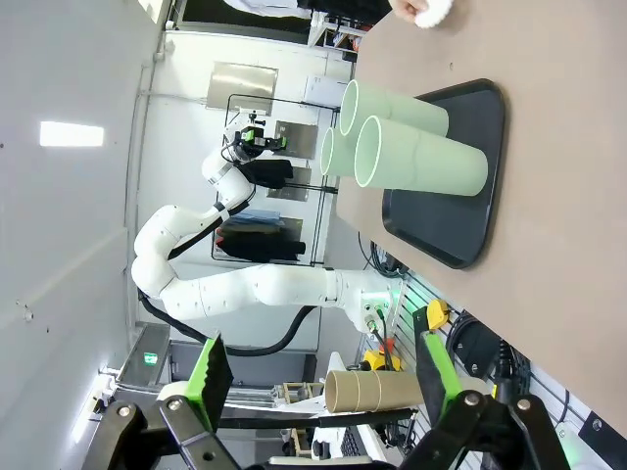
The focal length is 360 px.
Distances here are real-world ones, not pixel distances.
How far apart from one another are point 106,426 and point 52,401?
3.060 m

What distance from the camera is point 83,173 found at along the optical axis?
254.3 cm

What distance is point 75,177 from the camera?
94.64 inches

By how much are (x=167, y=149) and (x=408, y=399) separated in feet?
13.246

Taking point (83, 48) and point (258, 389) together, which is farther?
point (258, 389)

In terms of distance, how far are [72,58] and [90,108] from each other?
0.552m

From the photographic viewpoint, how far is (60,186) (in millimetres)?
2181

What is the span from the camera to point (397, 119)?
489 millimetres

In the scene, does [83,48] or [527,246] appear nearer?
[527,246]

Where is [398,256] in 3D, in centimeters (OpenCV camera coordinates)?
(15.2, 2.2, 66.1)

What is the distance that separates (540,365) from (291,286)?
2.193 ft

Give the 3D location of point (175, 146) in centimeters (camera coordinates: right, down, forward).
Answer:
(-168.5, -116.2, 388.7)

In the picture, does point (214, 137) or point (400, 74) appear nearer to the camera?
point (400, 74)

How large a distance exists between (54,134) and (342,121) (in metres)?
2.472

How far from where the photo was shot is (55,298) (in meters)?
2.203

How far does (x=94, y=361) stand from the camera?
293.7 centimetres

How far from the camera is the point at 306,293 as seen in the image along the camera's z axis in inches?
36.39

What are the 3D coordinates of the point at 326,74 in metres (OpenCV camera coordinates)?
(0.109, -2.092, 4.055)

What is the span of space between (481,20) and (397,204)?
381 mm

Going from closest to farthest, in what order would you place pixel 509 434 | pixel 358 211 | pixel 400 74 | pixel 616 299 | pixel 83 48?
pixel 509 434 < pixel 616 299 < pixel 400 74 < pixel 358 211 < pixel 83 48

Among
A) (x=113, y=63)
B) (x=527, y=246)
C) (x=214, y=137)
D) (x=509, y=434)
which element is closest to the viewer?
(x=509, y=434)

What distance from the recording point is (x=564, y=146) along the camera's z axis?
11.48 inches

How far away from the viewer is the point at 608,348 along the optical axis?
0.730 feet
